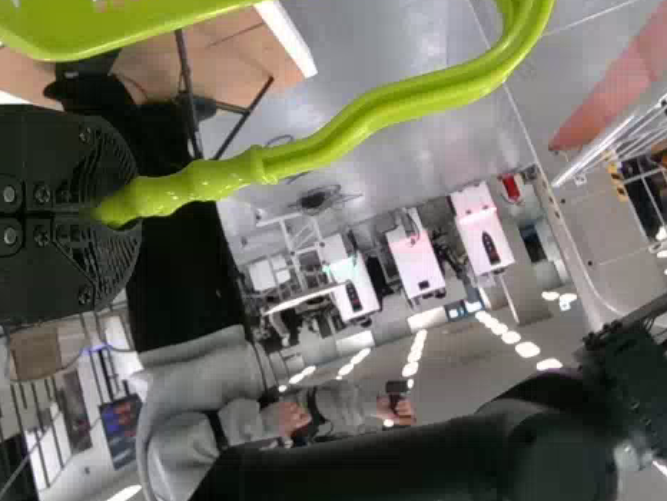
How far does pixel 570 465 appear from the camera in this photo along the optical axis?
356 millimetres

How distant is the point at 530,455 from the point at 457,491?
53mm

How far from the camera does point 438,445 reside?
389 mm

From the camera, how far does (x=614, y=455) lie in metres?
0.357

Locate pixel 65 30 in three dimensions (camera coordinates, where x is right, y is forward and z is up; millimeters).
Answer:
(-173, 351, 142)

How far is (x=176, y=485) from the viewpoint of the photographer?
1.450 meters

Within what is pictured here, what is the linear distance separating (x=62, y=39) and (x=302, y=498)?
13.39 inches

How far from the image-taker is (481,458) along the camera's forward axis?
0.372 metres

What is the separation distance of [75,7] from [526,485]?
16.44 inches

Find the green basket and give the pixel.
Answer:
(231,5)

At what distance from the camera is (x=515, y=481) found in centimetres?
35.8

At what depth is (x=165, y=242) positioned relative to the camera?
157.7 centimetres

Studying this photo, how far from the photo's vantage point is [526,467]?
0.357 m

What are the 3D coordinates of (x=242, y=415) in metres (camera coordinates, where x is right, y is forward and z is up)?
(-0.244, 1.534, -0.442)
